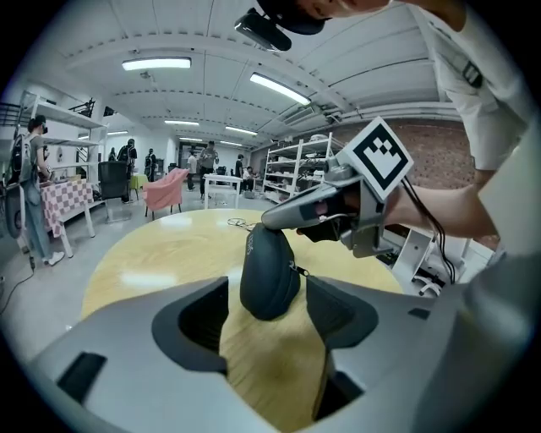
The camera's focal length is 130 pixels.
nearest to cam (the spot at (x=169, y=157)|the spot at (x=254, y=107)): the spot at (x=254, y=107)
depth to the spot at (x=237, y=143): 17.4 ft
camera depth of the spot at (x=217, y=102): 8.5 ft
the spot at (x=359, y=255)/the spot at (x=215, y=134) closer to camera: the spot at (x=359, y=255)
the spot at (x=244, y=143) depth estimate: 17.6 ft
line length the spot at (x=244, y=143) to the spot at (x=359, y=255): 20.8 ft
